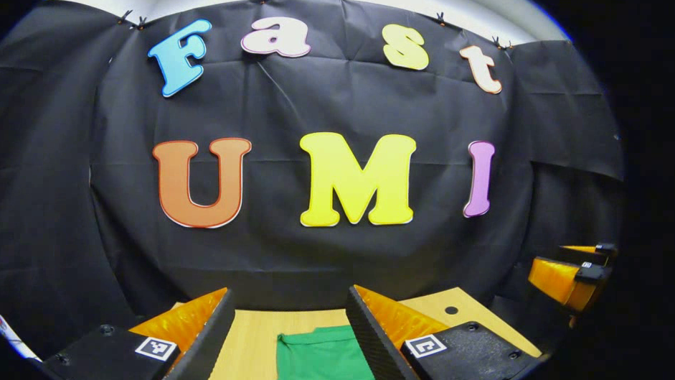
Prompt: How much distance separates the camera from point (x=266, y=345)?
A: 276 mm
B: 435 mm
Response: B: 435 mm

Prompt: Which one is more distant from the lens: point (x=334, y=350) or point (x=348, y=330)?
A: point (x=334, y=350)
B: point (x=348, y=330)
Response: B: point (x=348, y=330)

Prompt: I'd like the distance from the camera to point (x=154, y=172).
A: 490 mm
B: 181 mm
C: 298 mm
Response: A: 490 mm

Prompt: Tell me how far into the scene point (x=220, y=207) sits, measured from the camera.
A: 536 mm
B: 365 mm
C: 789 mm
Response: A: 536 mm

